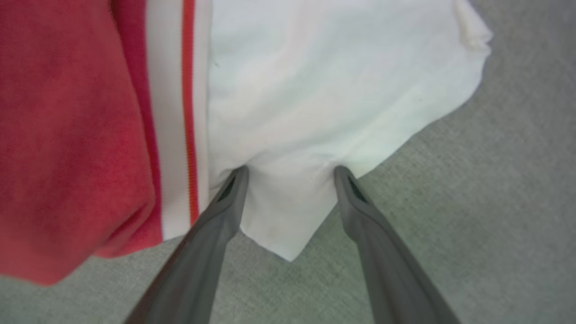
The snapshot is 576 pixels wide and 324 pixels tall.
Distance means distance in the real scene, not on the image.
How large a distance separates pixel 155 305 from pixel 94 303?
0.298 feet

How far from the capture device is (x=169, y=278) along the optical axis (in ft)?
0.194

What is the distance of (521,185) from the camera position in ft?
0.321

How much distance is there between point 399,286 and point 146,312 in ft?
0.213

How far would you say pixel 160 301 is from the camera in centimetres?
5.4

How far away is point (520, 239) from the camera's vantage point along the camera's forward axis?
107 mm

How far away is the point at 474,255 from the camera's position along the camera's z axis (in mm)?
107

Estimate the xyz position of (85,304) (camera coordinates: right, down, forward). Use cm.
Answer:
(-10.3, 7.4, 10.5)

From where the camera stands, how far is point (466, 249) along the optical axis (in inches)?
4.15

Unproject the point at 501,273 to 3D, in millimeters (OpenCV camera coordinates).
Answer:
(115, 62, 112)

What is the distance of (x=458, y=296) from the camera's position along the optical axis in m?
0.113

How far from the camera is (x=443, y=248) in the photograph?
0.104 meters

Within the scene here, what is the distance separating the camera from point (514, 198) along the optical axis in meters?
0.100

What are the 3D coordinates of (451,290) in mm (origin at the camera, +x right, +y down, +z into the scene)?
(86, 69, 111)

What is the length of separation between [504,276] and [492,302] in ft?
0.059
